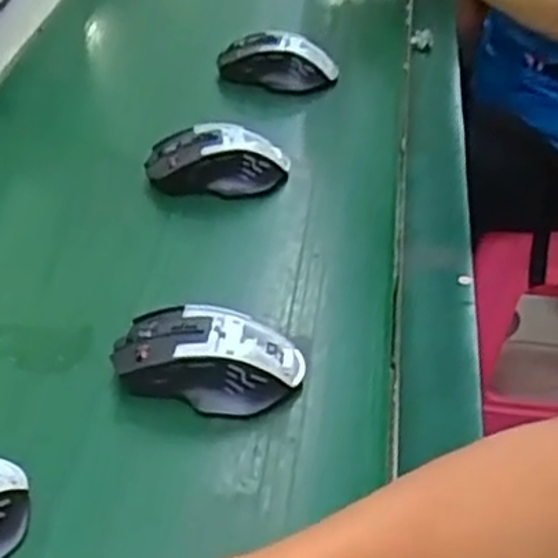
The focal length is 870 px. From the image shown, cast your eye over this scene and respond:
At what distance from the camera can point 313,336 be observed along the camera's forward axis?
57.7 cm

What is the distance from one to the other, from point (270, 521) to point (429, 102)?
0.466m

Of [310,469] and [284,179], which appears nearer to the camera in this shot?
[310,469]

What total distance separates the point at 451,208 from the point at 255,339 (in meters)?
0.223

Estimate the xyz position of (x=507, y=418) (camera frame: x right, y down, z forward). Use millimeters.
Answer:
(331, 203, 1280)

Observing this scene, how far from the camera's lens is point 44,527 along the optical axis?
50.5 cm

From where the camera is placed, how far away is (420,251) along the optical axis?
0.643 meters

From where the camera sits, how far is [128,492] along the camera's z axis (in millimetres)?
500

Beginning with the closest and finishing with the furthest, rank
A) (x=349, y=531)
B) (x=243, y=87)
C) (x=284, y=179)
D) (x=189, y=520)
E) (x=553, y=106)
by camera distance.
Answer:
(x=349, y=531) < (x=189, y=520) < (x=284, y=179) < (x=243, y=87) < (x=553, y=106)

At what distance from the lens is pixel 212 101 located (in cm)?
89.7

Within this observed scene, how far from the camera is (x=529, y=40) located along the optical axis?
1.059 meters

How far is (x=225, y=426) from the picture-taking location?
51.3 cm

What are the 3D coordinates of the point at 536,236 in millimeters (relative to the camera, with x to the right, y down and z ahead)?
(333, -53, 1172)

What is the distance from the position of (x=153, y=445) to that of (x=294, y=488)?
87 millimetres

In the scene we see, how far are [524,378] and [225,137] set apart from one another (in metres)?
1.082

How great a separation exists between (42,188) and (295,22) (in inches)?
30.19

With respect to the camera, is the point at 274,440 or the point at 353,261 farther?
the point at 353,261

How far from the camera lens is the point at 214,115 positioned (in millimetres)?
886

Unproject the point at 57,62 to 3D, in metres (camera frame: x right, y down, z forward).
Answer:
(-0.347, -0.336, 1.376)

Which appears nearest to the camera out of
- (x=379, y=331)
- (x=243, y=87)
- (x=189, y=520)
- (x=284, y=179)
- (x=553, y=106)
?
(x=189, y=520)

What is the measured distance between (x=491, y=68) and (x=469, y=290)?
56.6cm

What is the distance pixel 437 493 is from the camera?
0.391 metres

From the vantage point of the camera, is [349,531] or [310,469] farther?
[310,469]
